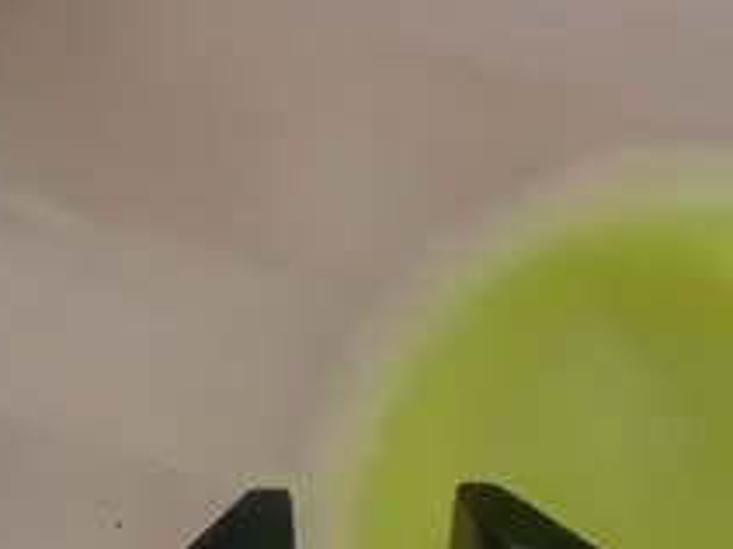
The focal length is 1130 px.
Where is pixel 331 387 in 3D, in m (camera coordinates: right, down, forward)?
(-0.007, 0.021, 0.204)

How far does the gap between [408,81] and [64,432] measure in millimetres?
90

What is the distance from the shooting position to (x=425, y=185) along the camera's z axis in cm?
20.4

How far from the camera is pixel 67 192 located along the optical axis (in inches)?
8.06

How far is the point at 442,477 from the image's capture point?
20.0 cm

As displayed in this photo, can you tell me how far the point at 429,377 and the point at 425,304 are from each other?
0.52 inches

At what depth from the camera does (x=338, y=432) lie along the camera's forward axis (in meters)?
0.203

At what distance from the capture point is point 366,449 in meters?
0.196

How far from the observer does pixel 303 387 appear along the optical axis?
0.669ft

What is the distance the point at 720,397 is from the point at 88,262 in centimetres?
11.3

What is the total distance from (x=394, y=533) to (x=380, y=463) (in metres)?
0.013

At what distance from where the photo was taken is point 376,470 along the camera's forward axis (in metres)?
0.197

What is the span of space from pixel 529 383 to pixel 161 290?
0.068 metres

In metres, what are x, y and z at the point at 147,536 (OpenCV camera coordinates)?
(-0.041, 0.049, 0.203)

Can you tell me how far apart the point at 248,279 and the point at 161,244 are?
0.057 feet

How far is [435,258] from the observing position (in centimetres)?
20.4

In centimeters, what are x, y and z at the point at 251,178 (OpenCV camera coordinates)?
(-2.1, -1.7, 20.5)

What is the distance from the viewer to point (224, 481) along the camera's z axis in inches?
8.01
